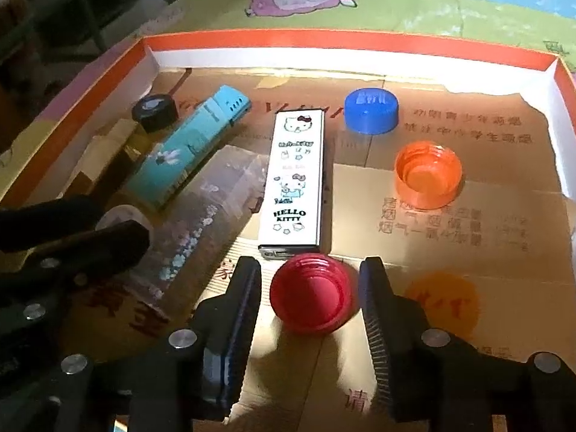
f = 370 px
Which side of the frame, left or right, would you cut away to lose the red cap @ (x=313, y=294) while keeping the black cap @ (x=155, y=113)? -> right
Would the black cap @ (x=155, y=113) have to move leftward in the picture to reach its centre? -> no
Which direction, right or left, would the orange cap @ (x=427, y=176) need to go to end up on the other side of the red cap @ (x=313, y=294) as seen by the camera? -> left
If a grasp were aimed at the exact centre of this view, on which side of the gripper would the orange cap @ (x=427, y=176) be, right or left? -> right
